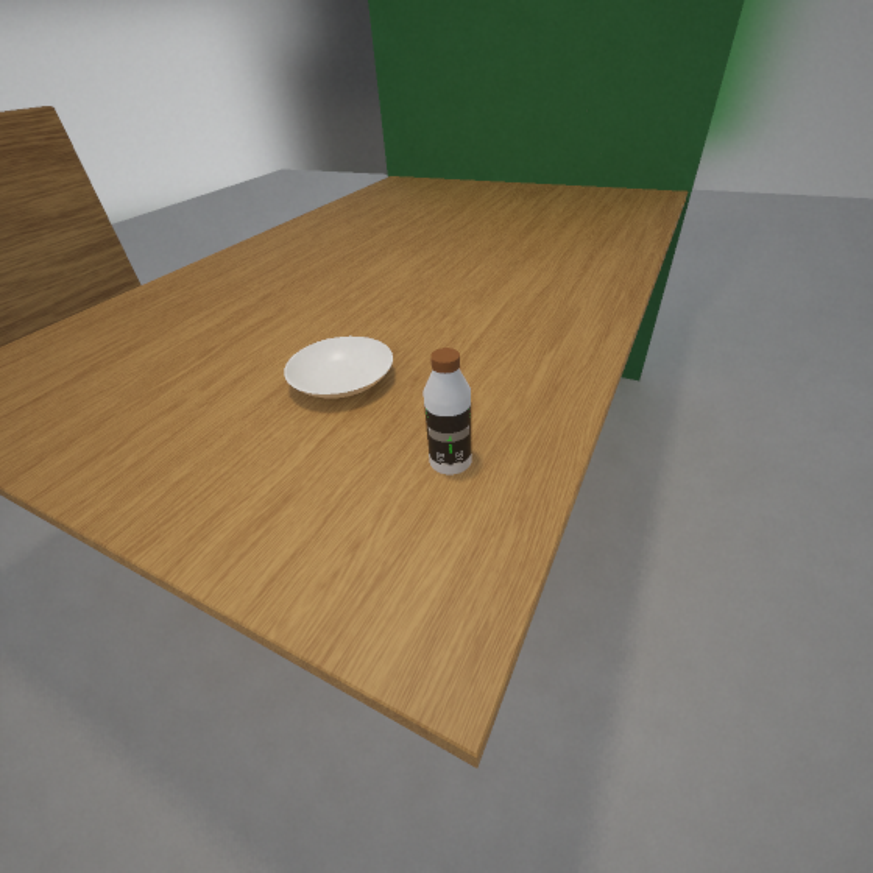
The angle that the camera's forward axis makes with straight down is 49°.
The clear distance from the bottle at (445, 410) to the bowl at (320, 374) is 14.2 centimetres.
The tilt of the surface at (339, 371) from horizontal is 1°.
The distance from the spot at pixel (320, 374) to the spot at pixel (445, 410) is 31.7 centimetres.
